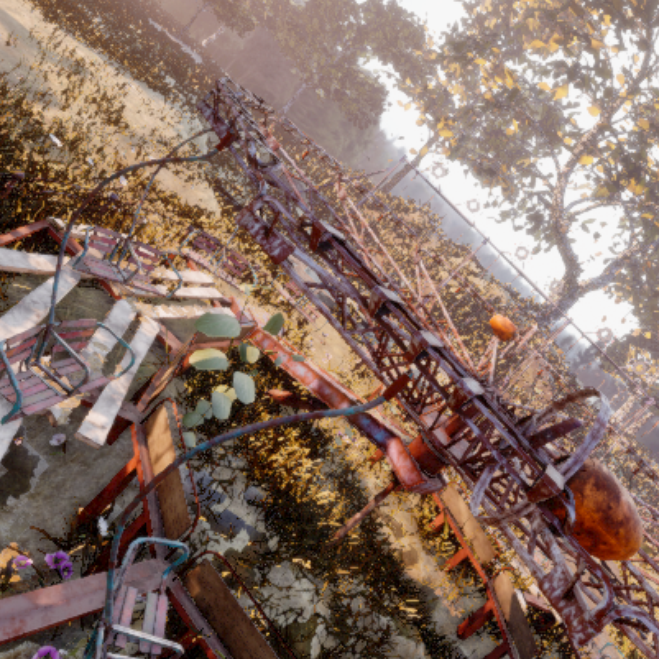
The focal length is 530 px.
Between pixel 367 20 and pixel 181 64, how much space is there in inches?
1313

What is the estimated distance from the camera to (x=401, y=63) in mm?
52932

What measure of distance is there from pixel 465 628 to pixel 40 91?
14.2 m

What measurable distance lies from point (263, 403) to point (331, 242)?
22.3 ft

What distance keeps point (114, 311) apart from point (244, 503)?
3.12m

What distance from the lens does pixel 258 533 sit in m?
7.27

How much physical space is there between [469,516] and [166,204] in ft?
33.8

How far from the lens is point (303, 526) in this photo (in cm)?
754

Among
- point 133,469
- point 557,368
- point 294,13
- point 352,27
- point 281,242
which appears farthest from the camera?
point 294,13

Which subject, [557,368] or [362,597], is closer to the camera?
[362,597]

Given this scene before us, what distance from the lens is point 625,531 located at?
2.78 meters

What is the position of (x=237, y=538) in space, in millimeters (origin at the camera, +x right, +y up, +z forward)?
(-1127, -2591, 7032)

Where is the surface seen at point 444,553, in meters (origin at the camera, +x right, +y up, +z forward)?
(2.31, -4.34, 10.67)

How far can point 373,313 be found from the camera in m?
2.61

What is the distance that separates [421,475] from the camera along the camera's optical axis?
6958 millimetres

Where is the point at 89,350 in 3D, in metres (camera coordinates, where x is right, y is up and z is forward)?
(-2.70, -0.21, 6.26)

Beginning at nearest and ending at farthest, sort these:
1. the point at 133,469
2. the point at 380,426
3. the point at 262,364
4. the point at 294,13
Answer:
the point at 133,469 < the point at 380,426 < the point at 262,364 < the point at 294,13

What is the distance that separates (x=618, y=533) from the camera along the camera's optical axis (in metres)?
2.78

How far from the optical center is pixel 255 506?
7.62 meters

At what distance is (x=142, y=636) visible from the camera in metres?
3.34

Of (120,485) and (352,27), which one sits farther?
(352,27)

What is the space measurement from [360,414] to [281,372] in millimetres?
3347

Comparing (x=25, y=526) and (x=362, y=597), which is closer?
(x=25, y=526)
